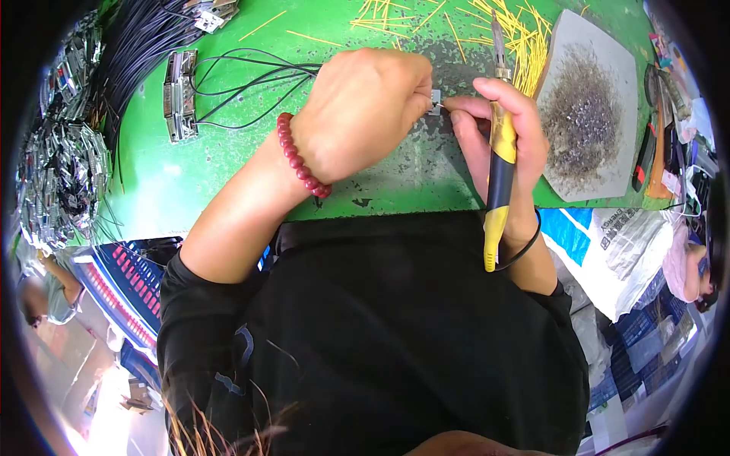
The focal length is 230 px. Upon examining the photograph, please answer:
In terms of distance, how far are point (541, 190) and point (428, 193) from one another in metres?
0.155

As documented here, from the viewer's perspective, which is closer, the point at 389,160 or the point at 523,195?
the point at 523,195

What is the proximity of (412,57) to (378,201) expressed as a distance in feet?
0.488

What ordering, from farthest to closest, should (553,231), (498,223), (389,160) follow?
1. (553,231)
2. (389,160)
3. (498,223)

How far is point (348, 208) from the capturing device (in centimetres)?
24.4

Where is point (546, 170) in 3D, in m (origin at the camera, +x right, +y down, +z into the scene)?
(0.204, -0.071, 0.204)

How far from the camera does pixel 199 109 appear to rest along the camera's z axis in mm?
170

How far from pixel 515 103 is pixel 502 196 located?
0.069 meters

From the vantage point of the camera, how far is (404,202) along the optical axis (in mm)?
241

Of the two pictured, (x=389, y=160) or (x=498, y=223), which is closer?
(x=498, y=223)

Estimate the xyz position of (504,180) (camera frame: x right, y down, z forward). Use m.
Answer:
(0.097, -0.037, 0.144)

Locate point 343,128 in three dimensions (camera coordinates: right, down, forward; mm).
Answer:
(-14, -56, 118)

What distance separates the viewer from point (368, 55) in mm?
107

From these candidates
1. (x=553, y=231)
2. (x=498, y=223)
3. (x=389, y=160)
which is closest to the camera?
(x=498, y=223)

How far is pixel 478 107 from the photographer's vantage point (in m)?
0.146

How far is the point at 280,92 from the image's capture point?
0.565ft

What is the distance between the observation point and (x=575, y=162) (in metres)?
0.193

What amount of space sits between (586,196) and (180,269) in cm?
49.8

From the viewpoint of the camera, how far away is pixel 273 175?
0.130 metres

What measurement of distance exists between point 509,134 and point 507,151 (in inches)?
0.46

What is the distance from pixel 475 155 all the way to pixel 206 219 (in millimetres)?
227

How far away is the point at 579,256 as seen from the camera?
46.3 cm
